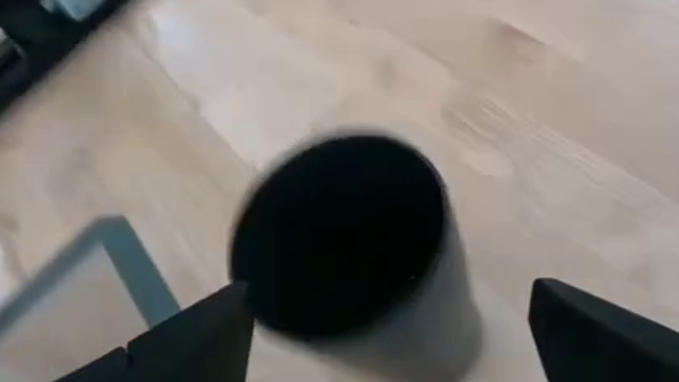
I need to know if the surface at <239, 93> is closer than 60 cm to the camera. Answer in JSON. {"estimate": true}
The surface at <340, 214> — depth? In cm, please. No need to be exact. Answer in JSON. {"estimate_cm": 21}
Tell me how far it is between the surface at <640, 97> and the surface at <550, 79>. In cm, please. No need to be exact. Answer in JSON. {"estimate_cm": 5}
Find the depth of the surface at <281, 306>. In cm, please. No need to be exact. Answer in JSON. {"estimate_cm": 18}
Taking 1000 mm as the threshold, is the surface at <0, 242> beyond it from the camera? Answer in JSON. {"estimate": false}
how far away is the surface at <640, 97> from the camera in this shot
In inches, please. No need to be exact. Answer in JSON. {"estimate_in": 12}
